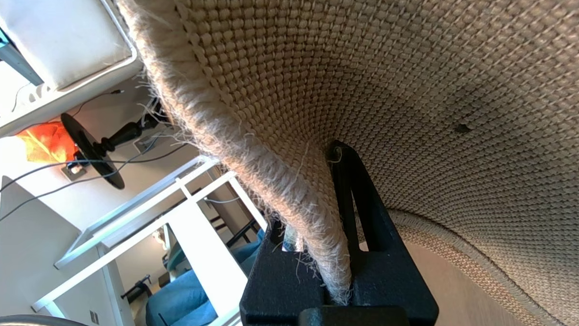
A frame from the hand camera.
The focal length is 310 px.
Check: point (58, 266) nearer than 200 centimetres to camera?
yes
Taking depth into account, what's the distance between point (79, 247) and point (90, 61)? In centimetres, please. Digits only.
63.6
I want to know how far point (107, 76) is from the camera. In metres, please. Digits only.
1.068
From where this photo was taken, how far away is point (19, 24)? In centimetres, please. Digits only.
95.6
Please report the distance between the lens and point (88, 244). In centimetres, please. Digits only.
106.7
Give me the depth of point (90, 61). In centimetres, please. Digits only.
104.3
